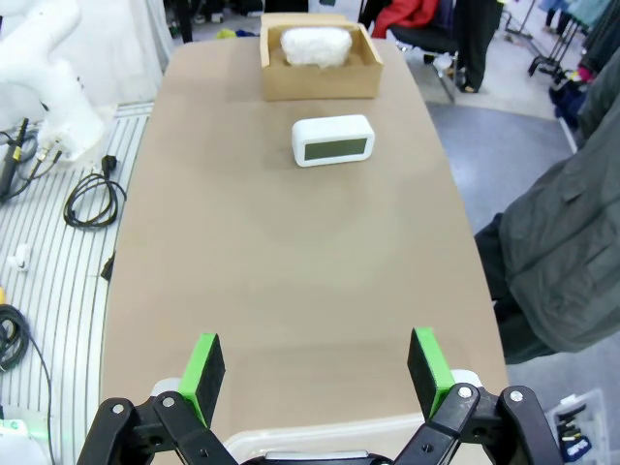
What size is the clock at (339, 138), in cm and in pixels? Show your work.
True size ≈ 13.9 cm
Edge pixels: (293, 144), (374, 135)
Size in pixels = √((374 - 293)² + (144 - 135)²) = 81 px
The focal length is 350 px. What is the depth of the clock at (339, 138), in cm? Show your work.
Distance from the camera = focal length × true size / size in pixels = 350 × 13.9 / 81 = 60.1 cm
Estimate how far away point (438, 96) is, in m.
2.14
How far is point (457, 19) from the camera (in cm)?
177.3
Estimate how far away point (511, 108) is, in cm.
219.9
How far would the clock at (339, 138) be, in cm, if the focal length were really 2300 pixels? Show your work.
Distance from the camera = focal length × true size / size in pixels = 2300 × 13.9 / 81 = 394.7 cm
